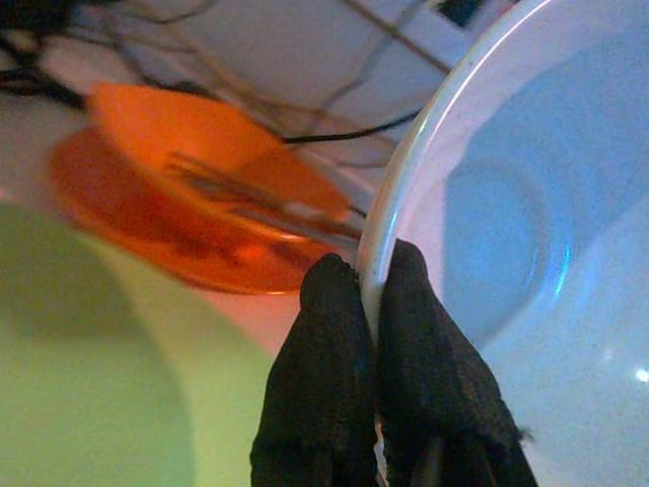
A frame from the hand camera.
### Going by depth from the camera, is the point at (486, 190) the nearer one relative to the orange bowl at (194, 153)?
Yes

